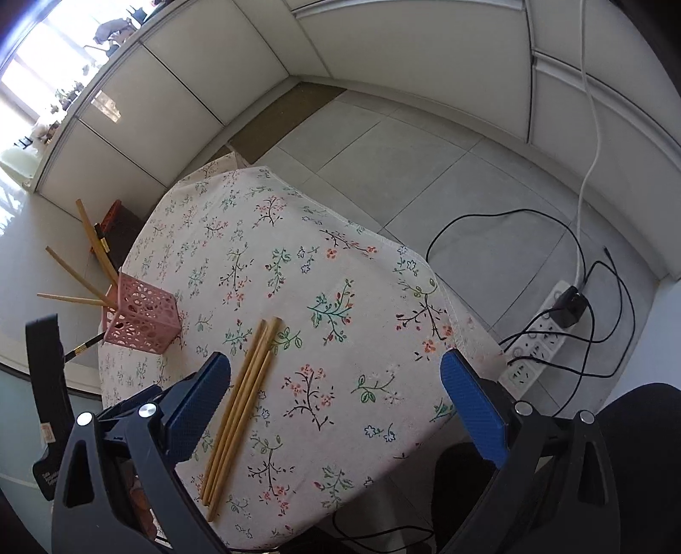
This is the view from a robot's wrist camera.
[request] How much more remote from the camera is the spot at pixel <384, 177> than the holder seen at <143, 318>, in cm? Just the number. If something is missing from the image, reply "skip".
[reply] 33.7
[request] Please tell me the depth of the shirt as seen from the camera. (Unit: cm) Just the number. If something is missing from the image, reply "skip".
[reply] skip
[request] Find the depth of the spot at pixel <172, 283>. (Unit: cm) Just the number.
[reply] 36.0
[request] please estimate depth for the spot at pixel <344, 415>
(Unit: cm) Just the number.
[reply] 18.7
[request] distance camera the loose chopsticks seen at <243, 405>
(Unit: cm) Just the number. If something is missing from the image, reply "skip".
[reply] 22.3
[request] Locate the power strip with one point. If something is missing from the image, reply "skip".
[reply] <541, 337>
